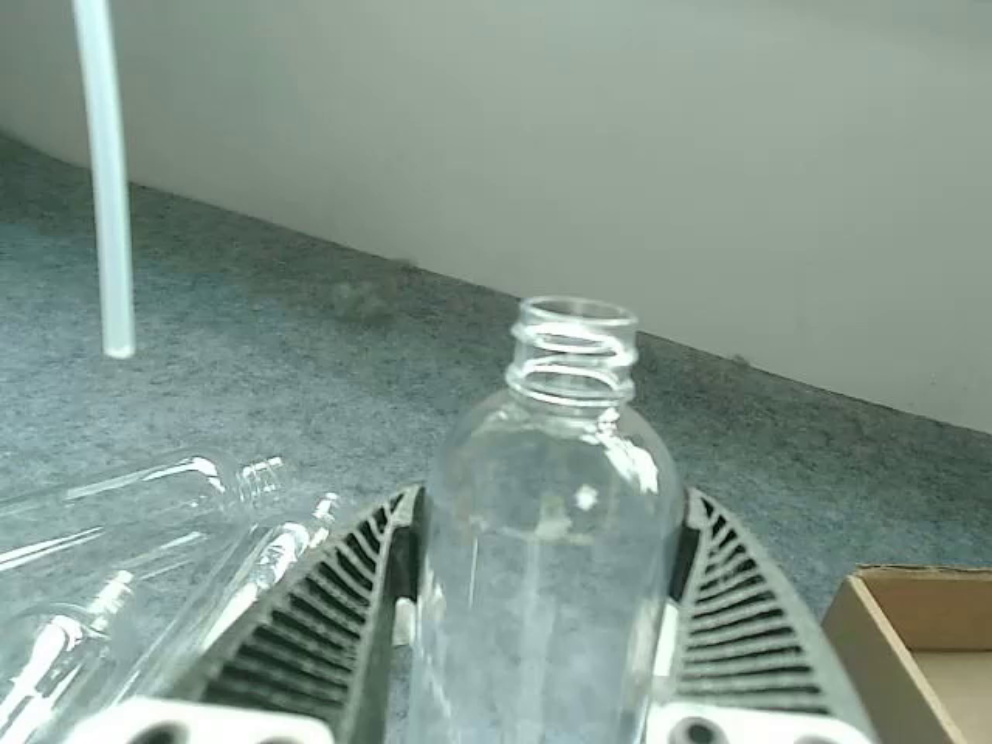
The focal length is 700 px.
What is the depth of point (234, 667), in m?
0.078
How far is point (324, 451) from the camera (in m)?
0.327
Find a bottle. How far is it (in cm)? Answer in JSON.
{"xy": [555, 502], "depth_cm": 10.0}
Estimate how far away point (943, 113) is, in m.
0.360
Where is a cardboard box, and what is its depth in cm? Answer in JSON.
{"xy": [932, 611], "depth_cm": 26.3}
